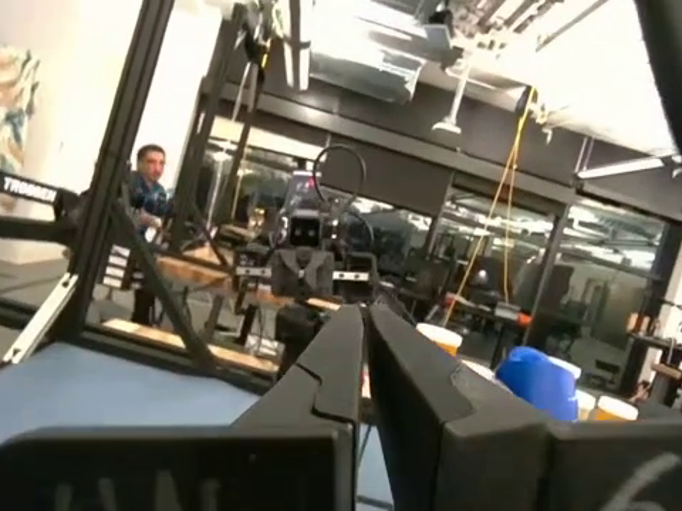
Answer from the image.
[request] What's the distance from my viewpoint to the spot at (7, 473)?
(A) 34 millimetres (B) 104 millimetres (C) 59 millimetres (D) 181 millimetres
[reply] (A)
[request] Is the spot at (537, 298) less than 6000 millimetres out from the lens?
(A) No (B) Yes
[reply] (B)
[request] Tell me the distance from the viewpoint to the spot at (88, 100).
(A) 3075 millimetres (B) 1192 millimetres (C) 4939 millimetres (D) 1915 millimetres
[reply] (A)
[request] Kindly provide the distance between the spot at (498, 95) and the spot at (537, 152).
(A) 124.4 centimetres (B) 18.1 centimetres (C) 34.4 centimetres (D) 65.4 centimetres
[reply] (D)
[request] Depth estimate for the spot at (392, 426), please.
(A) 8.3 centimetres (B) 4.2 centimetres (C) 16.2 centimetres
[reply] (A)
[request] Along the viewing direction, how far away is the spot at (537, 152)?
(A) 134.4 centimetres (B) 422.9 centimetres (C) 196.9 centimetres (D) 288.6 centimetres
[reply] (B)
